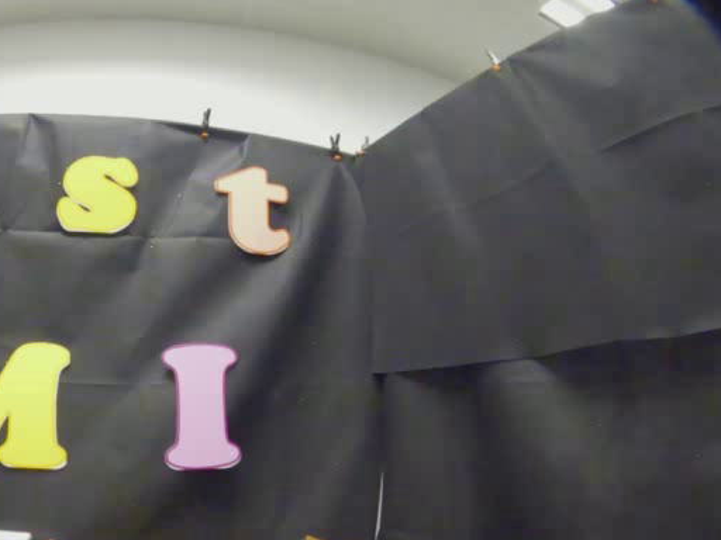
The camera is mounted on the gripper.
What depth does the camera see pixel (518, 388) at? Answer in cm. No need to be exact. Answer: About 79 cm.
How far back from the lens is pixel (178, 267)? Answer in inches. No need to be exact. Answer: Around 38 in.
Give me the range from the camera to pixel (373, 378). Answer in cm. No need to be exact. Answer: It's 109 cm away.
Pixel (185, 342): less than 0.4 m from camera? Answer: No
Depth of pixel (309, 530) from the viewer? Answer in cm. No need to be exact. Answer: The depth is 88 cm.
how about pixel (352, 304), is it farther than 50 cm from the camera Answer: Yes
